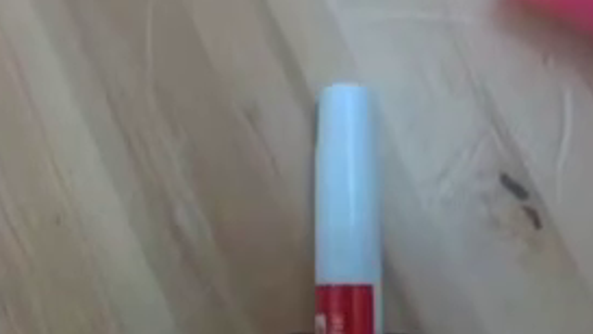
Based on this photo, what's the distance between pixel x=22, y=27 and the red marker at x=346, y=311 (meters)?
0.063 metres

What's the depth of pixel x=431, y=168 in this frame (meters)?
0.103 metres

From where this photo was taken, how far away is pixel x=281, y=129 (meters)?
0.103 metres

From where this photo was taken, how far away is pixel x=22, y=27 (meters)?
0.105 metres

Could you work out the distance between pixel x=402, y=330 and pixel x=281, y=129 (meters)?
0.034 metres

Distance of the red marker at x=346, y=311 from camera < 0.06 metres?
no

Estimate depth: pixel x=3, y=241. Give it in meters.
0.100 metres

